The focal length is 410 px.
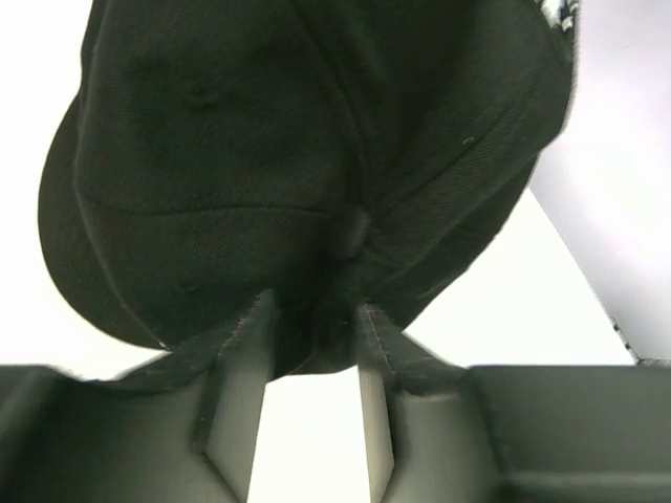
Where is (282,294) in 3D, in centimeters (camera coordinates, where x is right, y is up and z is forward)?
(-1.6, -1.4, 14.4)

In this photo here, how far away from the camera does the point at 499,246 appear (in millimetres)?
456

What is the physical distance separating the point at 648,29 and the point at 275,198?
447mm

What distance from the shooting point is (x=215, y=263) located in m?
0.134

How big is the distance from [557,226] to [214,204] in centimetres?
53.4

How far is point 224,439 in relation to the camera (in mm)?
86

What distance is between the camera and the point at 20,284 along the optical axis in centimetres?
27.6

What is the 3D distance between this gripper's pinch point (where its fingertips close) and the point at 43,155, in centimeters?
26.5

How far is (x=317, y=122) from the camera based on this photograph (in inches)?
4.73

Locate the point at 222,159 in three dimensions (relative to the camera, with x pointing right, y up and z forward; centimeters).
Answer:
(-3.1, 2.9, 12.3)

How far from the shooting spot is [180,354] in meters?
0.089

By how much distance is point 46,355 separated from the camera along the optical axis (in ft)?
0.900

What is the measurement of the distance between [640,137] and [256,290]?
0.467 metres

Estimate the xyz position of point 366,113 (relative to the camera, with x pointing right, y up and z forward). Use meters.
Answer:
(0.011, 0.040, 0.116)

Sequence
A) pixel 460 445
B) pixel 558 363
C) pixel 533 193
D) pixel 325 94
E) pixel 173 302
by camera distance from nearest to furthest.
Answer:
1. pixel 460 445
2. pixel 325 94
3. pixel 173 302
4. pixel 558 363
5. pixel 533 193

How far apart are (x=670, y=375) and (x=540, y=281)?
1.598 feet

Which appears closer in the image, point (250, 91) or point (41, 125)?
point (250, 91)

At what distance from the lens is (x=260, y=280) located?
139mm

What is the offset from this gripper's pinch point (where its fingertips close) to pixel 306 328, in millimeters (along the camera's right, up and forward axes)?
(-2, -10, 1)

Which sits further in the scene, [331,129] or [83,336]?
[83,336]

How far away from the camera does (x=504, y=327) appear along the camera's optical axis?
0.436 m

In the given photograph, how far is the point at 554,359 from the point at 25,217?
514 mm

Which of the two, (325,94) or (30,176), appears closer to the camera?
(325,94)

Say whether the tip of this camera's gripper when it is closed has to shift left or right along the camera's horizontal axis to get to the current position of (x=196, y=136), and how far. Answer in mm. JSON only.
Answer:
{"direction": "left", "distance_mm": 33}

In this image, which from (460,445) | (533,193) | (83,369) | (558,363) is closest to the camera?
(460,445)

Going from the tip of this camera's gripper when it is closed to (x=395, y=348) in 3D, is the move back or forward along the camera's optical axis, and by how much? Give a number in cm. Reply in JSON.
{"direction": "back", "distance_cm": 5.8}

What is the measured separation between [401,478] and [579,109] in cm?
51.1
